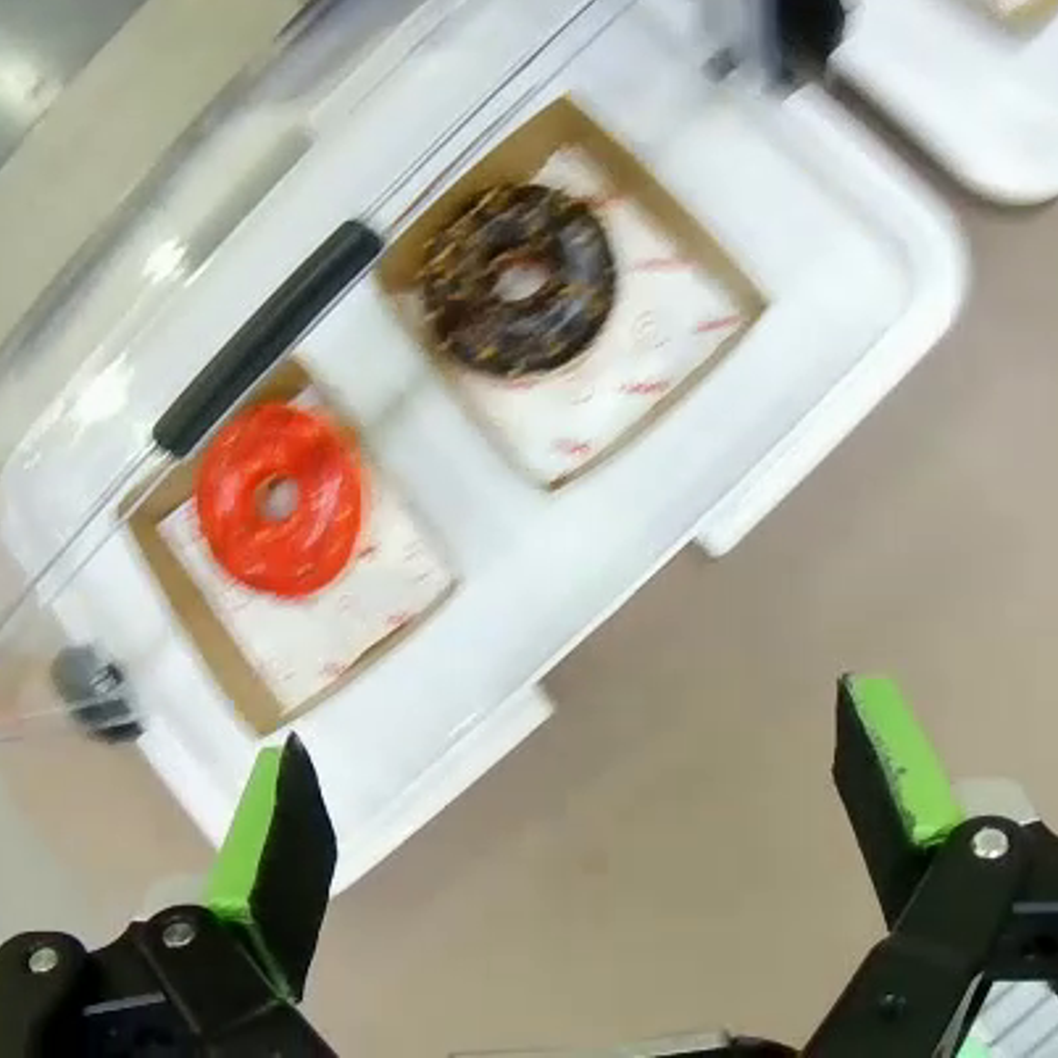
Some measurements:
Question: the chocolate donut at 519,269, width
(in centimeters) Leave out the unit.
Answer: 8.9

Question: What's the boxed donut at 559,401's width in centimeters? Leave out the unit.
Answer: 13.4

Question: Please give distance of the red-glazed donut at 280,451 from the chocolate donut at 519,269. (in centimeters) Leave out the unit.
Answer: 14.0

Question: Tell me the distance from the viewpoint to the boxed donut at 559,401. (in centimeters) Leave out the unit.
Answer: 43.6

